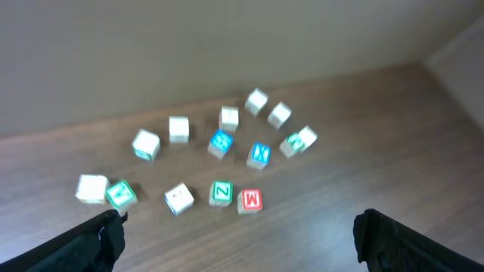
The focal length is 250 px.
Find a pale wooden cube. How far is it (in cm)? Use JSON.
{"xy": [93, 185], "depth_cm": 32.7}
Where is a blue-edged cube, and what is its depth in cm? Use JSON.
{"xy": [222, 140], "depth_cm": 41.2}
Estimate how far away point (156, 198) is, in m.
0.369
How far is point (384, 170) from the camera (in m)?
0.520
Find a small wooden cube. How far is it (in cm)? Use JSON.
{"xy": [147, 143], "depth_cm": 37.5}
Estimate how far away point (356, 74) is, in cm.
66.1
